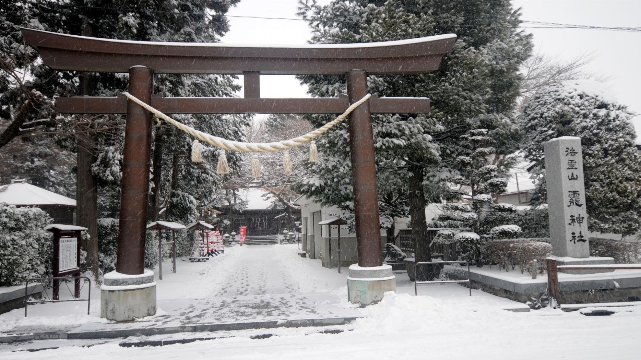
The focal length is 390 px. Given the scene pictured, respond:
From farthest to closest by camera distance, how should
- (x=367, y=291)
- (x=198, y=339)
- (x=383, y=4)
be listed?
(x=383, y=4)
(x=367, y=291)
(x=198, y=339)

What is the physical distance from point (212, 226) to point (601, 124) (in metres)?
18.4

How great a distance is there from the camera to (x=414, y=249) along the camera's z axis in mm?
11492

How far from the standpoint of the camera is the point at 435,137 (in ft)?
38.7

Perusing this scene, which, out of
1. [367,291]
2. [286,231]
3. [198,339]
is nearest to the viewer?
[198,339]

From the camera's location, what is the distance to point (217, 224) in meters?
36.5

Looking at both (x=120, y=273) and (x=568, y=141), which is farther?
(x=568, y=141)

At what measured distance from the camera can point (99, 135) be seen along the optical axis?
1095 cm

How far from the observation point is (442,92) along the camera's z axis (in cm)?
1045

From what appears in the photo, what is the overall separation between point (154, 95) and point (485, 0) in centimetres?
976

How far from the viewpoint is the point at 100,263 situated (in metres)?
13.5

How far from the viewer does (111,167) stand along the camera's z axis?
1166 cm

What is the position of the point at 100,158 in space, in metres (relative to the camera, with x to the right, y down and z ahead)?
(-6.71, -0.66, 11.74)

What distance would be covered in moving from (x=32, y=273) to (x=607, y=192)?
15.4 metres

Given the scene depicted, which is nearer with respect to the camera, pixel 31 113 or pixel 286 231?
pixel 31 113

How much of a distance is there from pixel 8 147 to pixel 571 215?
25253 mm

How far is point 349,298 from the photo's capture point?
7.91 m

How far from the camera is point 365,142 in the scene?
8055mm

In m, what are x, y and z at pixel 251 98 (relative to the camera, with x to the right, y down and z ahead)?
(-1.41, -1.67, 7.91)

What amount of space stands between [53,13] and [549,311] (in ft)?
48.5

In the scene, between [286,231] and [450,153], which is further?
[286,231]

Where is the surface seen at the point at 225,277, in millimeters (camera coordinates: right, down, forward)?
(-3678, 3791, 14914)

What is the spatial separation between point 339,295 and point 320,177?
426 cm
